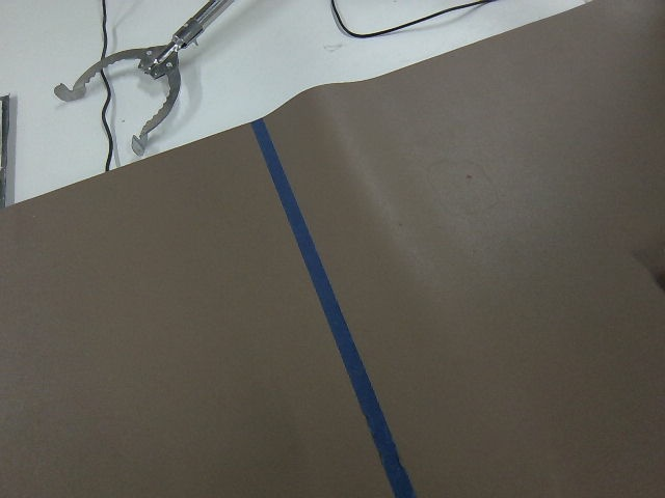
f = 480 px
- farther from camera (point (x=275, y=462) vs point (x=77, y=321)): point (x=77, y=321)
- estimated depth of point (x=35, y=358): 301 millimetres
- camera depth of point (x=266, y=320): 296 millimetres
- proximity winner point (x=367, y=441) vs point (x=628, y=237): point (x=367, y=441)
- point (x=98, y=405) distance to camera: 282 millimetres
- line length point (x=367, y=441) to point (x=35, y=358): 211 millimetres
